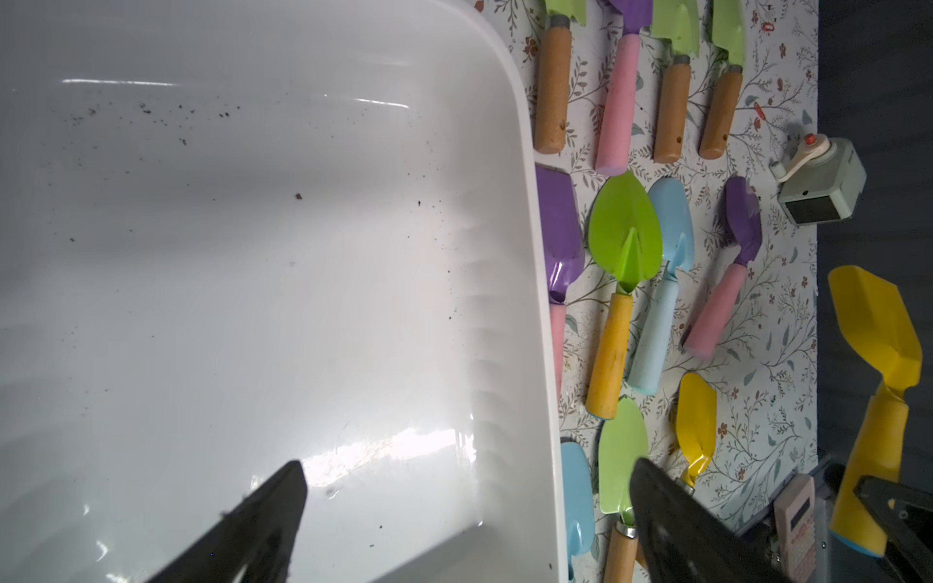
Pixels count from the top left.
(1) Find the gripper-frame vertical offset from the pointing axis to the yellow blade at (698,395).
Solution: Shift 16.3 cm down.
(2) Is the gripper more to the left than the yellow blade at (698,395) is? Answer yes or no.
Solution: Yes
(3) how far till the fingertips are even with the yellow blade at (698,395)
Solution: Around 20.1 cm to go.
